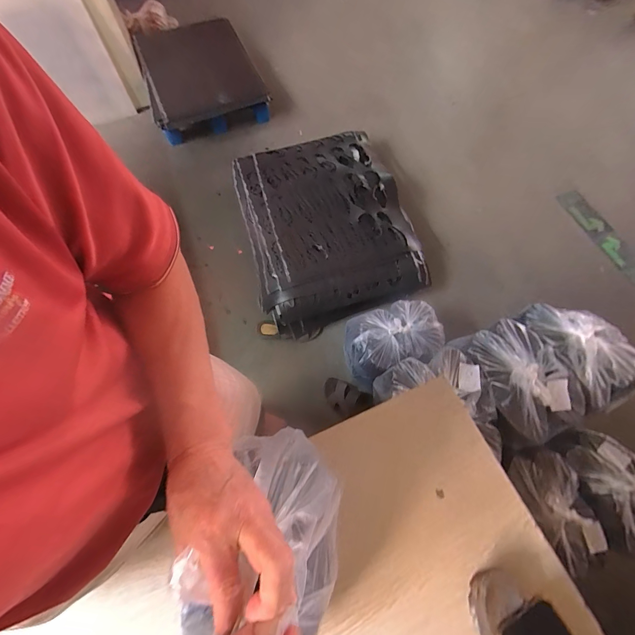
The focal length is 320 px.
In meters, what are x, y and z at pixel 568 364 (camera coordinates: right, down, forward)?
(0.626, 0.117, 0.809)

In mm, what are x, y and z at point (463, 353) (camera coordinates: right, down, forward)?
(389, 95, 861)

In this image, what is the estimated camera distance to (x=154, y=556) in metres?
0.448

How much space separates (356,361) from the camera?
44.20 inches

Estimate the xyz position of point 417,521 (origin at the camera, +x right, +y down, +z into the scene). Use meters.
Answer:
(0.145, 0.295, 0.470)

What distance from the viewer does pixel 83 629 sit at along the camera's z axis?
407mm

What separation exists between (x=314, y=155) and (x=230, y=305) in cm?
80.6

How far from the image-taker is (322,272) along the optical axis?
4.210 ft

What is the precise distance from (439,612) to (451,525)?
103 millimetres

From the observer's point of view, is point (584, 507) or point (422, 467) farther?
point (584, 507)

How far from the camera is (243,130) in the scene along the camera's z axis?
185.5cm

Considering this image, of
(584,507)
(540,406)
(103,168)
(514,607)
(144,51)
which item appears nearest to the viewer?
(103,168)

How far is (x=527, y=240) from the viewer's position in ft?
5.589

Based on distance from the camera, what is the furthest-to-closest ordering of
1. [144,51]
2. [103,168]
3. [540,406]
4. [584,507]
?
[144,51]
[584,507]
[540,406]
[103,168]

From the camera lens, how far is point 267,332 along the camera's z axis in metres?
1.354

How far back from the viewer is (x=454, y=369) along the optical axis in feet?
2.672

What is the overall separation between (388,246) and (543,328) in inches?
25.83

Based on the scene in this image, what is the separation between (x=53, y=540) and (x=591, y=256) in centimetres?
207.2

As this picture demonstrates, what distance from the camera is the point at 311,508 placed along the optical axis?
1.092 feet

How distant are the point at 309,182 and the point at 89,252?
4.321ft

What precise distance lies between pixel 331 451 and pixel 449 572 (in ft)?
0.723

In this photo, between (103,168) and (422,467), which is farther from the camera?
(422,467)
